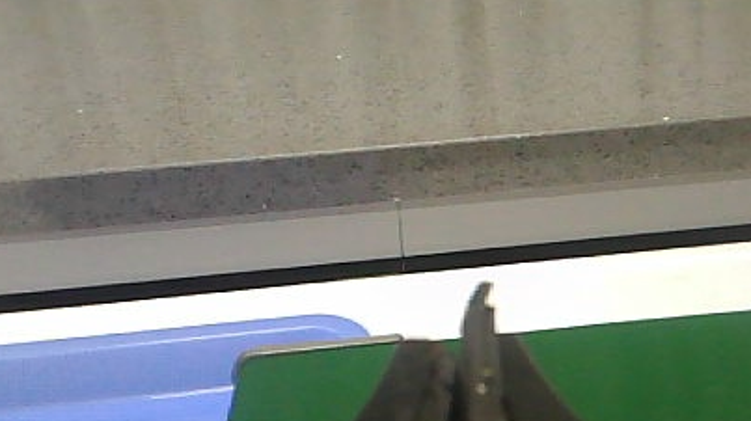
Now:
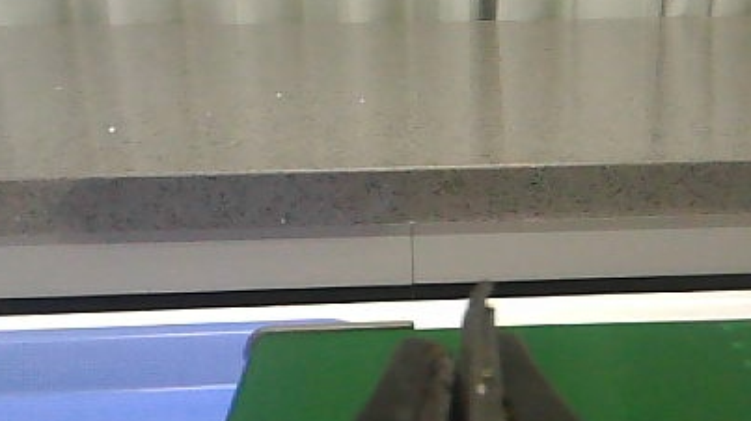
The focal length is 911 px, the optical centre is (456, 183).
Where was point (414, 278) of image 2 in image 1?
[404, 251]
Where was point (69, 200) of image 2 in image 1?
[43, 199]
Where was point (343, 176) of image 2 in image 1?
[323, 158]
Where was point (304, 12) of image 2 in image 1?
out of view
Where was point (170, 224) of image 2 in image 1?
[149, 216]
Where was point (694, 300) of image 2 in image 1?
[687, 259]
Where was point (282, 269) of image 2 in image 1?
[268, 252]
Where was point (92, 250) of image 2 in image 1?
[72, 246]
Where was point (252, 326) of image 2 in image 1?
[241, 327]
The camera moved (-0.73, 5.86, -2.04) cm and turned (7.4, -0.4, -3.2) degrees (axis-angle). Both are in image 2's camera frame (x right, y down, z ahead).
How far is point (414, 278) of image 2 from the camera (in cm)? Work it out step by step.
Match in image 1: (404, 251)
Lens distortion: small
Corrected for the turn = (404, 251) rotated by (-7.4, 0.4, 3.2) degrees = (402, 368)
Shift in y = 368 − 278 = 90 px
Pixels from centre = 368 − 183 = 185 px
Depth = (focal length × move down − pixels from centre × move ahead) ÷ shift = (911 × 5.86 − 185 × (-2.04)) ÷ 90 = (5338.46 − (-377.4)) ÷ 90 = 5715.86 ÷ 90 = 63.5 cm
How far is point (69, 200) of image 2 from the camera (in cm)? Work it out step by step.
Match in image 1: (43, 199)
Lens distortion: small
Corrected for the turn = (43, 199) rotated by (-7.4, 0.4, 3.2) degrees = (43, 294)
Shift in y = 294 − 200 = 94 px
Pixels from centre = 294 − 183 = 111 px
Depth = (focal length × move down − pixels from centre × move ahead) ÷ shift = (911 × 5.86 − 111 × (-2.04)) ÷ 94 = (5338.46 − (-226.44)) ÷ 94 = 5564.9 ÷ 94 = 59.2 cm
